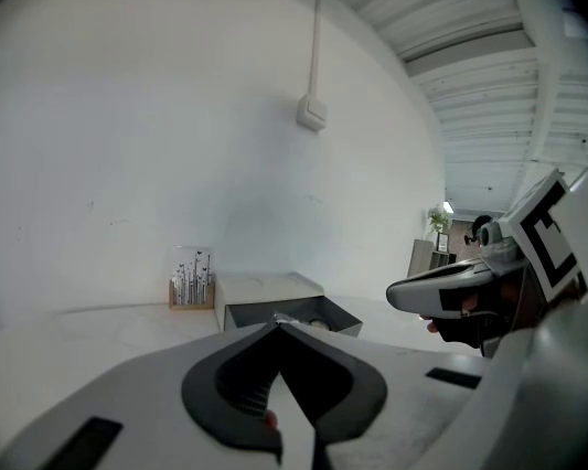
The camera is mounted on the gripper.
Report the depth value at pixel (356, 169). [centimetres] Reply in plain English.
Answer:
Along the camera's viewing axis, pixel (356, 169) is 62.5 centimetres out.
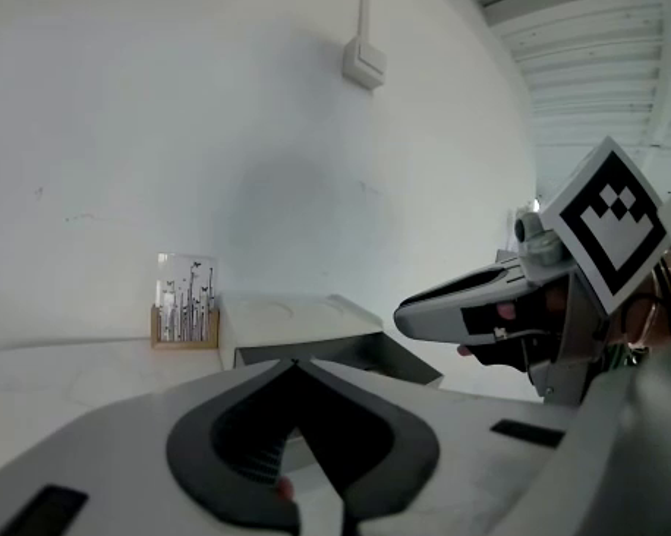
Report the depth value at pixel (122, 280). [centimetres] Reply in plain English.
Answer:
Along the camera's viewing axis, pixel (122, 280) is 23.3 centimetres out.
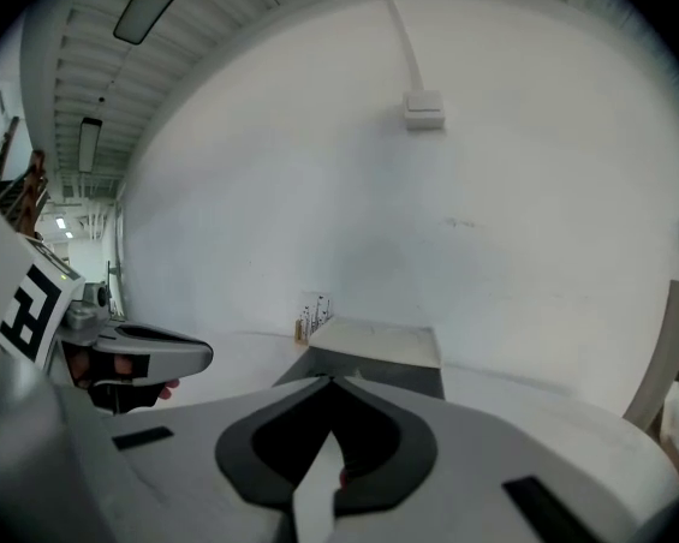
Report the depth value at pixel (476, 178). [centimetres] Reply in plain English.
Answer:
Along the camera's viewing axis, pixel (476, 178) is 31.8 centimetres out.
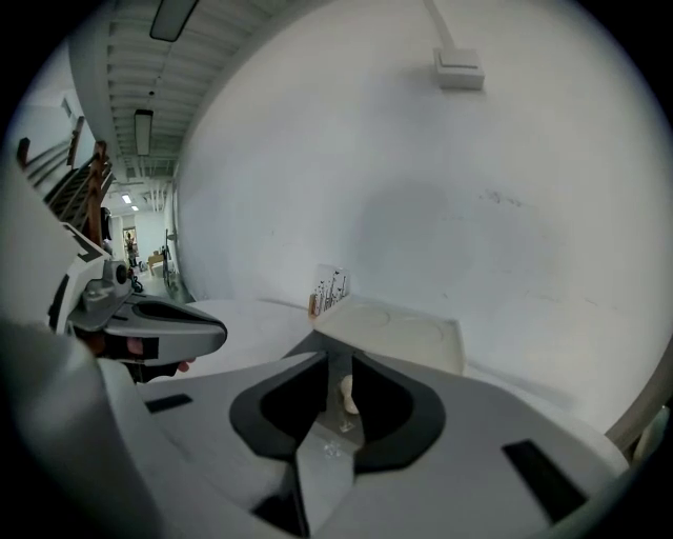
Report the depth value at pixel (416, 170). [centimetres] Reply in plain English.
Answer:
Along the camera's viewing axis, pixel (416, 170) is 24.2 centimetres out.
